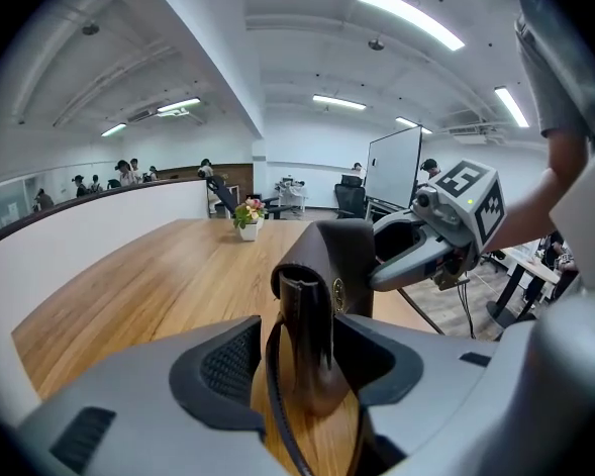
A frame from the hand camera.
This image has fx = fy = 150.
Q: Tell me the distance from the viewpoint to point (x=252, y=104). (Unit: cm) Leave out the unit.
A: 237.3
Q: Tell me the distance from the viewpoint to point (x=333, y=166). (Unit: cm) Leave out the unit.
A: 439.2
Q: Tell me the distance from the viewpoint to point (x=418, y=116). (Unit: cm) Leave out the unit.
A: 301.5
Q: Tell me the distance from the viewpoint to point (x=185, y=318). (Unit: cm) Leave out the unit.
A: 23.2
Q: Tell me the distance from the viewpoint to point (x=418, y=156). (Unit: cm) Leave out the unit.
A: 121.1
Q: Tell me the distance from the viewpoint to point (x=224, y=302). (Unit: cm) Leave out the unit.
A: 28.8
